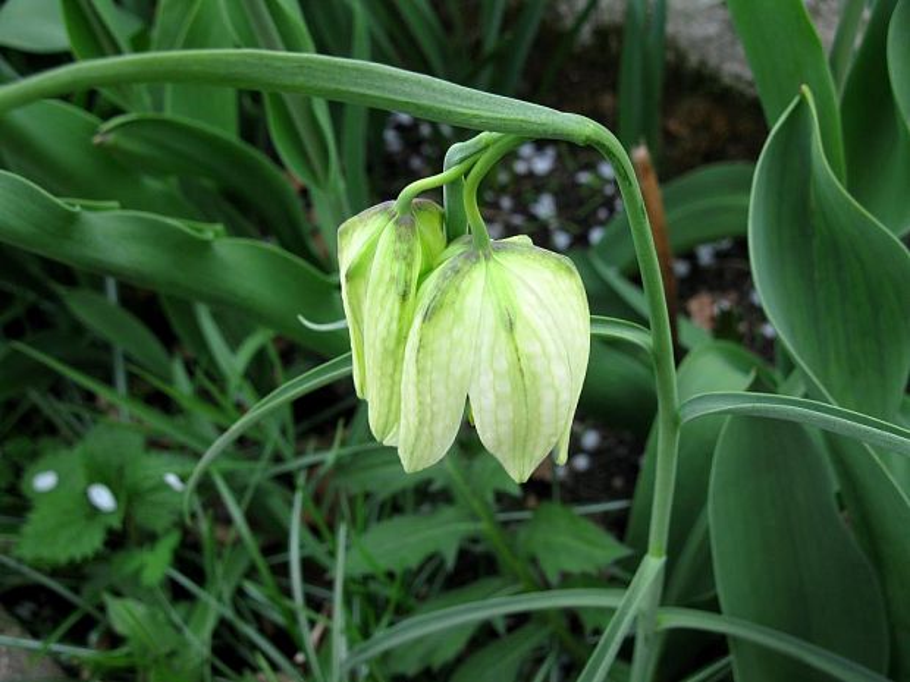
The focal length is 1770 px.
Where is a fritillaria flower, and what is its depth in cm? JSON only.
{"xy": [385, 297], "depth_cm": 27.7}
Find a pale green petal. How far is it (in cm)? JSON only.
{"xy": [529, 357], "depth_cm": 27.5}
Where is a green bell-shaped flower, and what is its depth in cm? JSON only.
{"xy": [495, 355], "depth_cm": 27.5}
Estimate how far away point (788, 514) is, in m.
0.368
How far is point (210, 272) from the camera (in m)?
0.394
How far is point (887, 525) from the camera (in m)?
0.357
